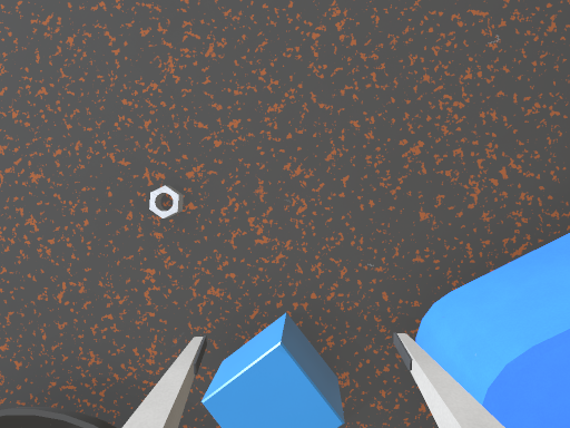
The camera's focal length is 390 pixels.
the spot at pixel column 30, row 89 ↔ the cube at column 275, row 383 distance:
21 cm.
distance from camera to the cube at column 275, row 383:
18 cm.
the spot at pixel column 38, row 396 camera range:
24 cm.
est. distance the nut at column 157, row 198 to the spot at pixel column 393, row 105:
14 cm.
